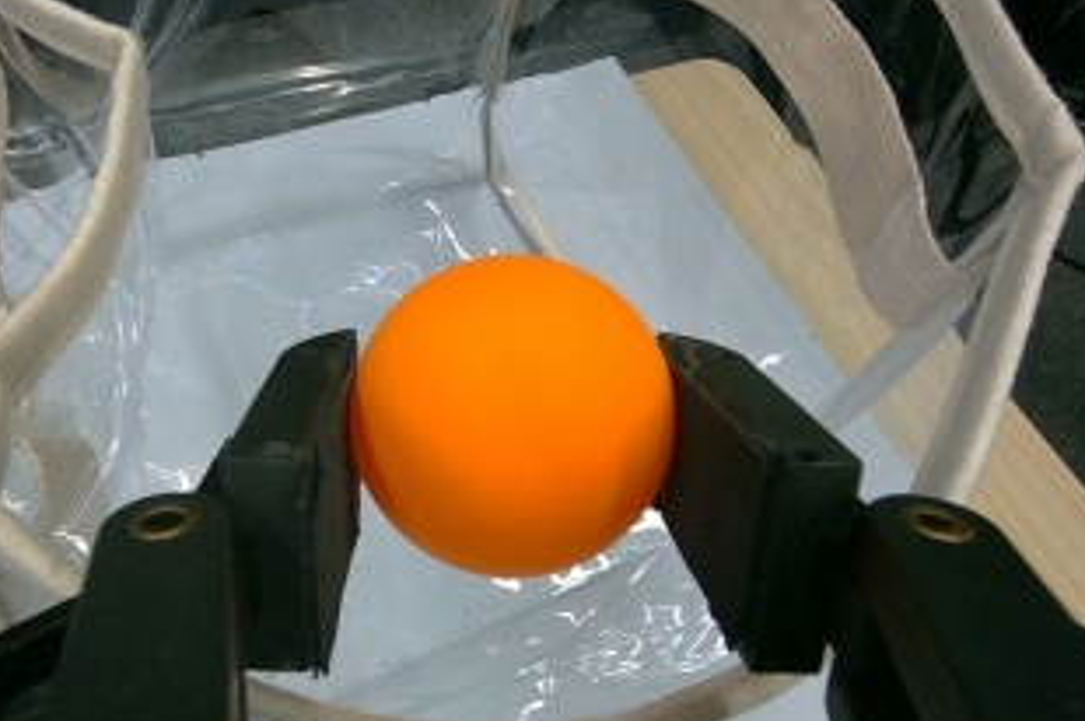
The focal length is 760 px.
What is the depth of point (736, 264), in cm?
39.4
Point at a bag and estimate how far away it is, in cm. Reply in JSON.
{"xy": [236, 127], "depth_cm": 37.0}
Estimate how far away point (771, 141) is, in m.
0.443
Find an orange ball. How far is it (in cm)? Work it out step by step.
Pixel: (512, 411)
Edges: (351, 416), (673, 416)
Size in the image = 673 - 351 = 322 px
Real size ≈ 3.7 cm
Distance from the camera = focal length * real size / size in the image = 760 * 3.7 / 322 = 8.7 cm
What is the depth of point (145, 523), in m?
0.070
